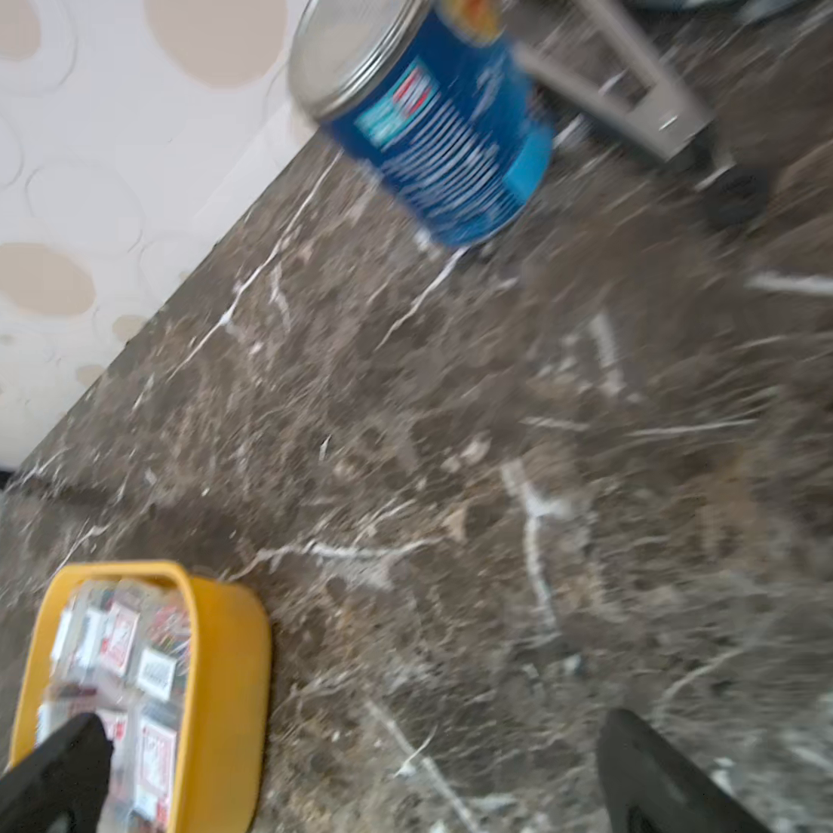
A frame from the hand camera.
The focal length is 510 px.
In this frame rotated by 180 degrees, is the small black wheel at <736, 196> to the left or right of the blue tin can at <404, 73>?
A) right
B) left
B) left

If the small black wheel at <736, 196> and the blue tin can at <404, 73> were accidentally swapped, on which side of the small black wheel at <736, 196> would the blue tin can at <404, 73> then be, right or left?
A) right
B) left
A) right

